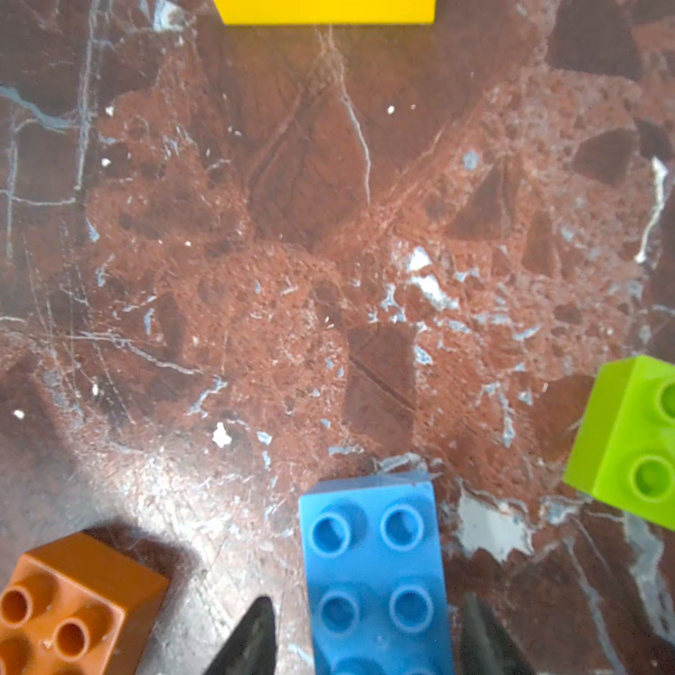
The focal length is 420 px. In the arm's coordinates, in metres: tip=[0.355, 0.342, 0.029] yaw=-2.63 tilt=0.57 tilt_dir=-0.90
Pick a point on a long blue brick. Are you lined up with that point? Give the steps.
Long blue brick: pixel (380, 606)
Where the gripper would land: (368, 615)
Gap right in the image ≈ 0.002 m
Gap up in the image ≈ 0.002 m
Image right, in the arm's axes = (cos(yaw), sin(yaw)) = (cos(-2.63), sin(-2.63)) = (-0.872, -0.490)
Image up, in the arm's axes = (-sin(yaw), cos(yaw)) = (0.490, -0.872)
Move = gap right × image right + gap up × image up = 0.002 × (-0.872, -0.490) + 0.002 × (0.490, -0.872) = (-0.001, -0.003) m
New position = tip + move = (0.355, 0.342) + (-0.001, -0.003) = (0.354, 0.339) m
Length of the move = √((-0.001)² + (-0.003)²) = 0.003 m
Lined up (within 0.02 m)? 0.003 < 0.02, so yes
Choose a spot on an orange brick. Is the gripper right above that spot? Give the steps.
Orange brick: pixel (67, 631)
Where the gripper would land: (368, 615)
Gap right in the image ≈ -0.073 m
Gap up in the image ≈ -0.007 m
Image right, in the arm's axes = (cos(yaw), sin(yaw)) = (cos(-2.63), sin(-2.63)) = (-0.872, -0.490)
Image up, in the arm's axes = (-sin(yaw), cos(yaw)) = (0.490, -0.872)
Move = gap right × image right + gap up × image up = -0.073 × (-0.872, -0.490) + (-0.007) × (0.490, -0.872) = (0.060, 0.042) m
New position = tip + move = (0.355, 0.342) + (0.060, 0.042) = (0.415, 0.384) m
Length of the move = √(0.060² + 0.042²) = 0.073 m
Lined up (within 0.02 m)? 0.073 ≥ 0.02, so no
